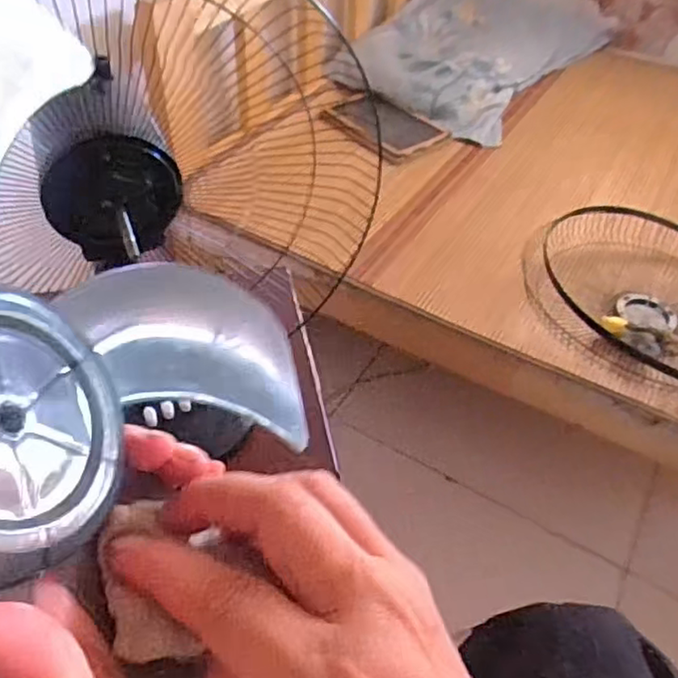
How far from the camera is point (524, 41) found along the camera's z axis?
162.7 centimetres

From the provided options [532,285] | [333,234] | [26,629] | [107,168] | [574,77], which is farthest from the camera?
[574,77]

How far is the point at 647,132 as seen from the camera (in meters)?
1.389

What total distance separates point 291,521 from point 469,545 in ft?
3.724

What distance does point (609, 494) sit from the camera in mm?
1125

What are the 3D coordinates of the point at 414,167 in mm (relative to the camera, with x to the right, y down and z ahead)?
(146, -332, 1232)

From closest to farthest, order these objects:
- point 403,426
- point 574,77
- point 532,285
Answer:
1. point 532,285
2. point 403,426
3. point 574,77

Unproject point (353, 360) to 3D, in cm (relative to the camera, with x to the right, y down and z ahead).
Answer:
(2.8, 4.1, 125.0)

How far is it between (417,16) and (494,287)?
0.889 m

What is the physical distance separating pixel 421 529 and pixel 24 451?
3.850 ft

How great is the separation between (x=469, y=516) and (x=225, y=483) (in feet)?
3.666

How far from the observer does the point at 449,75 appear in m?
1.384

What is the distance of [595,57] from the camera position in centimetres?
158.7

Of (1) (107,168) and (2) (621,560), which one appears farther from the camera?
(2) (621,560)

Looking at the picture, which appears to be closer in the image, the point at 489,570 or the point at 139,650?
the point at 139,650

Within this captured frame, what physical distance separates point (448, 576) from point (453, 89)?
100.5 cm

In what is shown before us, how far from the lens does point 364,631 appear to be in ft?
0.591

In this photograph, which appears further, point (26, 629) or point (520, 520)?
point (520, 520)

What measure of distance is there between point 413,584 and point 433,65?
4.581ft

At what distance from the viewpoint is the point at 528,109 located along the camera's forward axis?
4.736ft

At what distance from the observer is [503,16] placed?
65.06 inches

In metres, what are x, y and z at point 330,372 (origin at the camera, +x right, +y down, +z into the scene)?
(-0.016, 0.064, 1.234)

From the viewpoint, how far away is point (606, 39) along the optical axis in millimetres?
1602
